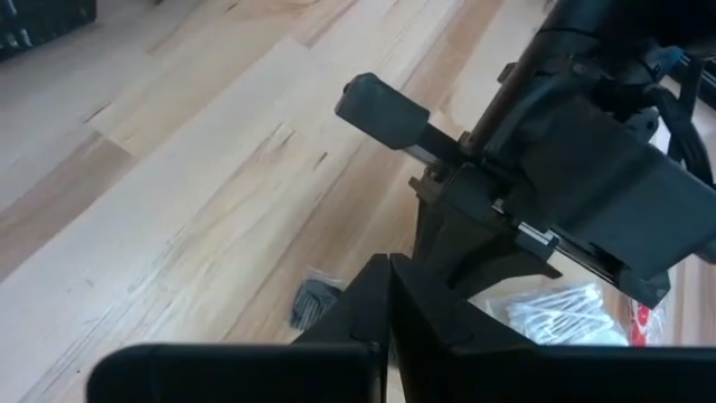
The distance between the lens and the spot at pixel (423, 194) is 174 mm.
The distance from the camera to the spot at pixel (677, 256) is 121 mm.
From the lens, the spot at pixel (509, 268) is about 174 mm away.
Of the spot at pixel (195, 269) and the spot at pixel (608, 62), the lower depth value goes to the spot at pixel (608, 62).
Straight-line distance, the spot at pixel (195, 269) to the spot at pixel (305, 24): 213 mm.
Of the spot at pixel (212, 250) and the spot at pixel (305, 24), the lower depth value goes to the spot at pixel (212, 250).
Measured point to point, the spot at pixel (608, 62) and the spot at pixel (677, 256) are 81 mm apart.
